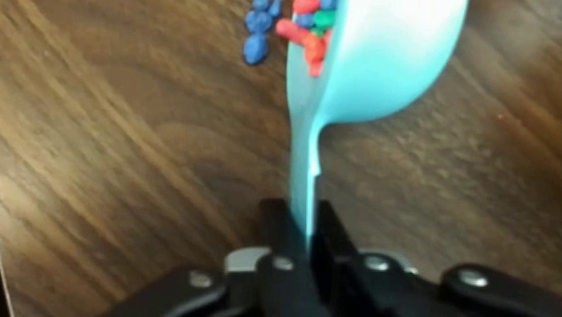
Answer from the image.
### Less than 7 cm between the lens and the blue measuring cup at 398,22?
no

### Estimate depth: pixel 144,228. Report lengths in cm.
17.1 cm

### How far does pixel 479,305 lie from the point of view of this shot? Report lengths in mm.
120 mm

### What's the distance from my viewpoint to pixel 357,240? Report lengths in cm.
18.2 cm

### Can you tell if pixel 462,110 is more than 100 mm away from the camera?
yes

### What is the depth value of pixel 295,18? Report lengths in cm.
16.9 cm

